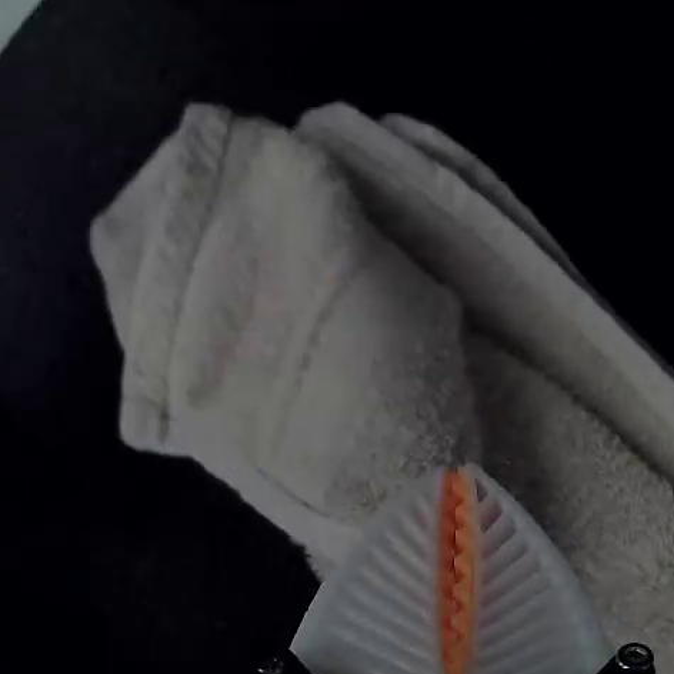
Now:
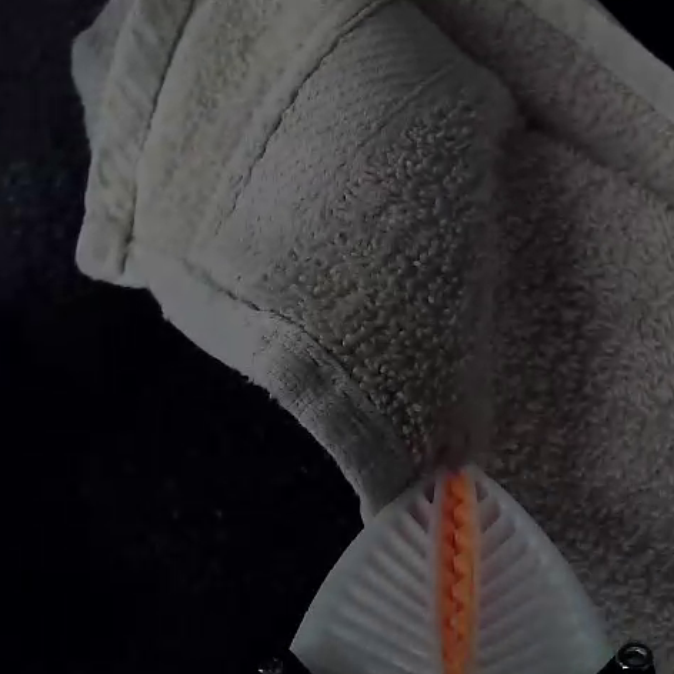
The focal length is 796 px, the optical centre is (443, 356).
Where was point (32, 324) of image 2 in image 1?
[56, 447]
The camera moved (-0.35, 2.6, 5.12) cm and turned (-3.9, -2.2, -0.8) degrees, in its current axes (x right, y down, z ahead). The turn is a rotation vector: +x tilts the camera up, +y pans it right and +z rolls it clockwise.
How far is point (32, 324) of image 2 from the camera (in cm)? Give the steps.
Same point in image 1: (56, 447)
Lens distortion: too large to triangulate
Depth by eye ~ 24.0 cm
